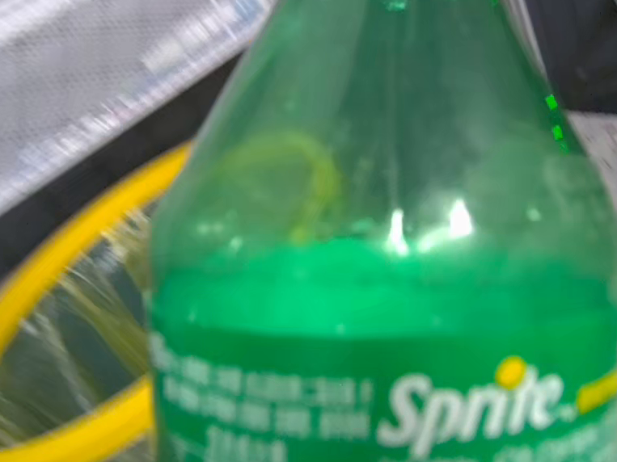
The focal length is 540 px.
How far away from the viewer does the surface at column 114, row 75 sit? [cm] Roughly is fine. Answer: 49
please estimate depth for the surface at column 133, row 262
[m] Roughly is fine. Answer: 0.49
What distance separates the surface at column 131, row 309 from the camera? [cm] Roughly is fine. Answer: 49
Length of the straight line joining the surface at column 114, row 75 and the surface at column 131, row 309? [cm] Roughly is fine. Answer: 19
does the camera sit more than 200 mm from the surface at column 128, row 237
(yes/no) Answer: Yes.
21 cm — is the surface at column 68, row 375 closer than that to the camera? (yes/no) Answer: No.
